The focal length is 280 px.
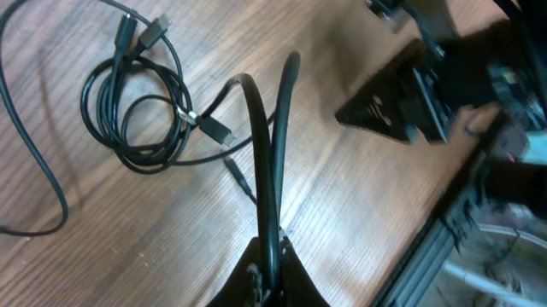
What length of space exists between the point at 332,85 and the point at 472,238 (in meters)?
0.317

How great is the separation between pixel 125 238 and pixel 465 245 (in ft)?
1.479

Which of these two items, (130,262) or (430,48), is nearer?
(430,48)

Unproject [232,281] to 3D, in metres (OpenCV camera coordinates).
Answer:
(-0.010, 0.029, 0.063)

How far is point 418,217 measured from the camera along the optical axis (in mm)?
396

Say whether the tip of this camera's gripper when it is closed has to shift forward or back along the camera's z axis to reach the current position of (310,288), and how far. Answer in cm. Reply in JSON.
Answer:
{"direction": "back", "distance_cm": 3.4}

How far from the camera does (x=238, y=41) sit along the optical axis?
27.5cm

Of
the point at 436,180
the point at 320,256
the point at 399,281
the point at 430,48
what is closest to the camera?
the point at 430,48

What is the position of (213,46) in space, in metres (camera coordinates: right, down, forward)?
(-0.059, -0.104, 0.266)

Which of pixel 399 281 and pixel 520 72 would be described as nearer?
pixel 520 72

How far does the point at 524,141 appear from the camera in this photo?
0.439 metres

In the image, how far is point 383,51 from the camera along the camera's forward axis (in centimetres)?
34.3

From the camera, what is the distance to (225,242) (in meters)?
0.291

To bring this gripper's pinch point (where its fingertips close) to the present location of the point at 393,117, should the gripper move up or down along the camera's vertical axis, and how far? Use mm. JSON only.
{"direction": "up", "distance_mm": 65}

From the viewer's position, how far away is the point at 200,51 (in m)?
0.262

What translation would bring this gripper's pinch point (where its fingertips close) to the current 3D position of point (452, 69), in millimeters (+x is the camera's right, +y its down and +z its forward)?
(131, -95, 105)

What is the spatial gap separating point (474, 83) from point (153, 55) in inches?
10.13

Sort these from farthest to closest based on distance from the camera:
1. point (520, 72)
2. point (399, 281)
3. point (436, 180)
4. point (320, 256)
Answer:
point (436, 180) → point (399, 281) → point (320, 256) → point (520, 72)

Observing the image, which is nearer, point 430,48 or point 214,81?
point 430,48

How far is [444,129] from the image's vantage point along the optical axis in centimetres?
21.1

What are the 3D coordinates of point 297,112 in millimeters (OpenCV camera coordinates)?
(26, -45, 307)

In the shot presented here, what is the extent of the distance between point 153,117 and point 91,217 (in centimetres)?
10.3

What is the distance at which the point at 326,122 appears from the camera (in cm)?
32.2

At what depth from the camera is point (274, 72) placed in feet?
0.960

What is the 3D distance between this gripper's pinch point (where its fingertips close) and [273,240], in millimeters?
18

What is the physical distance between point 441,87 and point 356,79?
0.133 m

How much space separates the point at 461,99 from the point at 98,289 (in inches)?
13.49
